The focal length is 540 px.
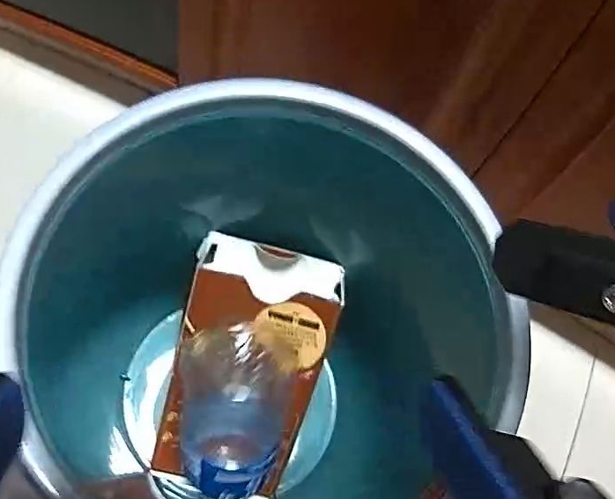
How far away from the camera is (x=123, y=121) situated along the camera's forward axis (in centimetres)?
23.3

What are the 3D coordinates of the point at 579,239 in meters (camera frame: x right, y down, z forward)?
(0.062, -0.002, 0.112)

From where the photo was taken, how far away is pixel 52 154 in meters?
0.70

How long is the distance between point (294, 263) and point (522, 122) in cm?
27.3

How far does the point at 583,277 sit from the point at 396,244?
0.21 metres

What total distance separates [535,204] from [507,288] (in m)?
0.47

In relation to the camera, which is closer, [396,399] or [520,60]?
[396,399]

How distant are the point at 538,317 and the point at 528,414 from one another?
143 millimetres

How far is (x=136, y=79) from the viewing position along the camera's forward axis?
690mm

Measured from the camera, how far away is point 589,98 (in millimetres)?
416

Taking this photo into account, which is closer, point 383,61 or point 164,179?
point 164,179

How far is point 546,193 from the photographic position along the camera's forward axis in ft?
1.75

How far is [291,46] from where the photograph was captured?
1.732 ft

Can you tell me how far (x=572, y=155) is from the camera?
0.47 metres

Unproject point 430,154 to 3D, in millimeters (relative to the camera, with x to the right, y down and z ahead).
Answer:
(61, -46, 259)

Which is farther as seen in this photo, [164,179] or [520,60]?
[520,60]

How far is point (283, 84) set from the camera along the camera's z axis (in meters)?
0.26

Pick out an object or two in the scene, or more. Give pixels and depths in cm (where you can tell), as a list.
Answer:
- brown carton [289, 301]: 36.0 cm
- blue label [232, 424]
- teal trash bin [60, 231]: 22.2 cm
